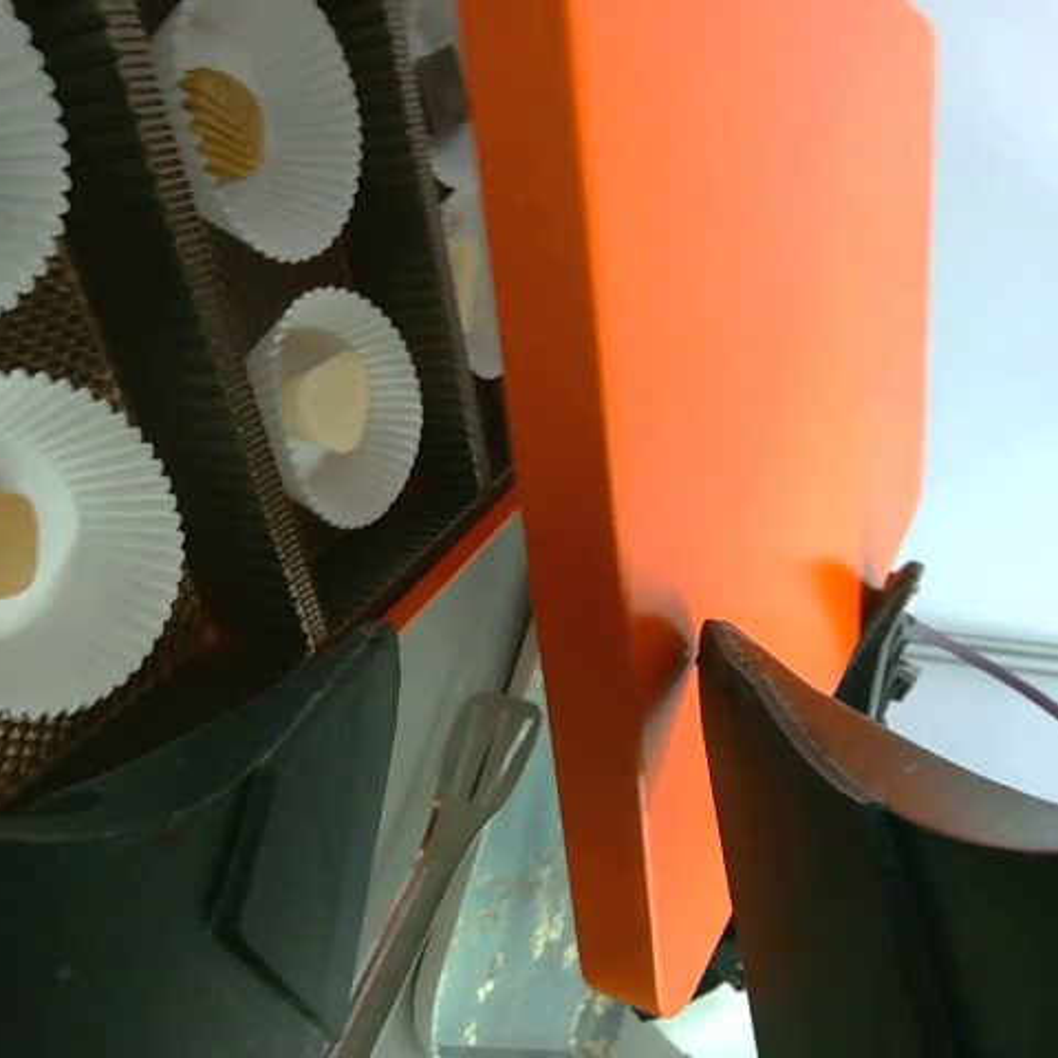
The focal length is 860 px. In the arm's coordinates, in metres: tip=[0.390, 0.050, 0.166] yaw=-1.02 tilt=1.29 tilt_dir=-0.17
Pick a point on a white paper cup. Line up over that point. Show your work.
White paper cup: at (40, 651)
Going straight down, the gripper lands at: (48, 599)
Error right in the picture ≈ -0.005 m
Error up in the picture ≈ -0.011 m
Picture right, in the arm's axes = (cos(yaw), sin(yaw)) = (cos(-1.02), sin(-1.02)) = (0.523, -0.852)
Picture up, in the arm's axes = (-sin(yaw), cos(yaw)) = (0.852, 0.523)
Move = error right × picture right + error up × picture up = -0.005 × (0.523, -0.852) + (-0.011) × (0.852, 0.523) = (-0.012, -0.001) m
Target = tip + move = (0.390, 0.050) + (-0.012, -0.001) = (0.378, 0.049) m
Distance to move = √((-0.012)² + (-0.001)²) = 0.012 m
Already lined up (within 0.02 m)? 0.012 < 0.02, so yes
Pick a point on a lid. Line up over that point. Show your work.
Lid: at (708, 170)
Going straight down, the gripper lands at: (48, 599)
Error right in the picture ≈ 0.004 m
Error up in the picture ≈ 0.076 m
Picture right, in the arm's axes = (cos(yaw), sin(yaw)) = (cos(-1.02), sin(-1.02)) = (0.523, -0.852)
Picture up, in the arm's axes = (-sin(yaw), cos(yaw)) = (0.852, 0.523)
Move = error right × picture right + error up × picture up = 0.004 × (0.523, -0.852) + 0.076 × (0.852, 0.523) = (0.067, 0.036) m
Target = tip + move = (0.390, 0.050) + (0.067, 0.036) = (0.457, 0.086) m
Distance to move = √(0.067² + 0.036²) = 0.076 m
Already lined up (within 0.02 m)? 0.076 ≥ 0.02, so no
